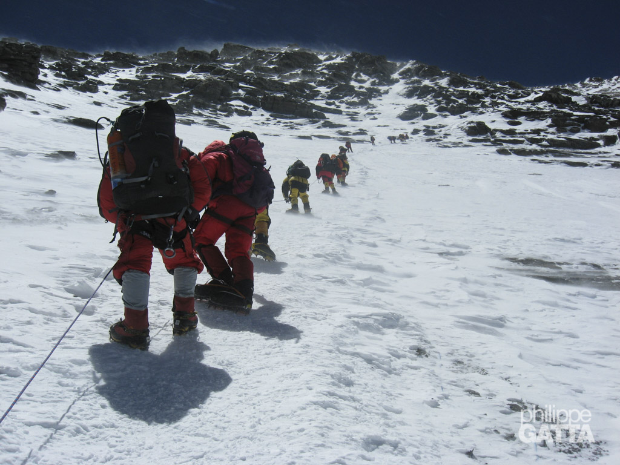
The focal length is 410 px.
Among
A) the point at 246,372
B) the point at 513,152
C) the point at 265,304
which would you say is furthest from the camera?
the point at 513,152

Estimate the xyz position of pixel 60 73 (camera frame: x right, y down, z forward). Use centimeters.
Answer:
(-3709, -2366, 6084)

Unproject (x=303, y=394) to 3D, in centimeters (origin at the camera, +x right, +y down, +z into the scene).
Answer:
(-4, 91, 230)

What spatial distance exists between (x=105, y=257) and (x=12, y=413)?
2653 millimetres

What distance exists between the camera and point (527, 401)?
273 centimetres

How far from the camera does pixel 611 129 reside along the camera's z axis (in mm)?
52250

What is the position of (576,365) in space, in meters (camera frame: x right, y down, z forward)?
(2.27, 1.13, 3.48)

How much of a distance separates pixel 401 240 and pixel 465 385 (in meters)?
4.95

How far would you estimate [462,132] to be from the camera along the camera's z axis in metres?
55.3

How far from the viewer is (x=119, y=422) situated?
6.46ft

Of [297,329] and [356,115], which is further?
[356,115]

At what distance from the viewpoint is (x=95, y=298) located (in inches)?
129

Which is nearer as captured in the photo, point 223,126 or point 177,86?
point 223,126

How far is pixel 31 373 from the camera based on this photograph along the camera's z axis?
6.97ft

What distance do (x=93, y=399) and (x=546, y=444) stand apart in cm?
246

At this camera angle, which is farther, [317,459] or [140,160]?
[140,160]

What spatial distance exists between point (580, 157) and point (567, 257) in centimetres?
3621

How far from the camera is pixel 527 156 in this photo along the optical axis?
37.4 m

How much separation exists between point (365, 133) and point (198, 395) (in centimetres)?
5479

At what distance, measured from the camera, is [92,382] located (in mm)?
2230

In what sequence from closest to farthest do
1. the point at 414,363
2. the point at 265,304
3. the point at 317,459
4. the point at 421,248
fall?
the point at 317,459 → the point at 414,363 → the point at 265,304 → the point at 421,248

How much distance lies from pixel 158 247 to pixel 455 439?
2.20 m

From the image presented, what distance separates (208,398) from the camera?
2279mm
